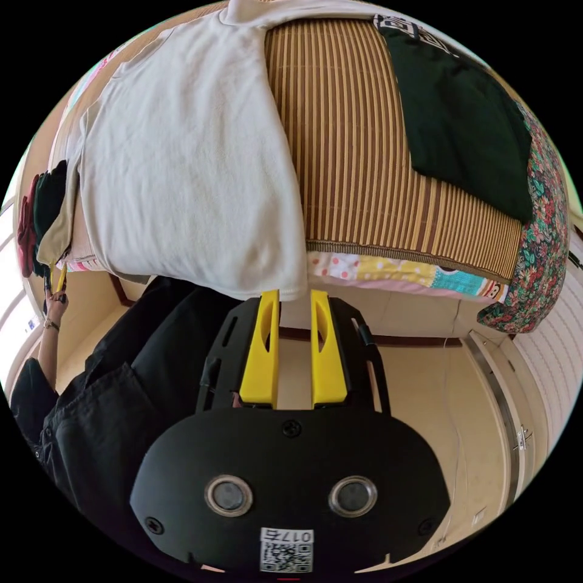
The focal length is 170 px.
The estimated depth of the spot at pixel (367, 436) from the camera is 0.041 m.
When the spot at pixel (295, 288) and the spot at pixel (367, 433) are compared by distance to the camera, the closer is the spot at pixel (367, 433).
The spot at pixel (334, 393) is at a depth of 0.061 m.
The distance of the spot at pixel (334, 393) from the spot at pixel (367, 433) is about 0.021 m.
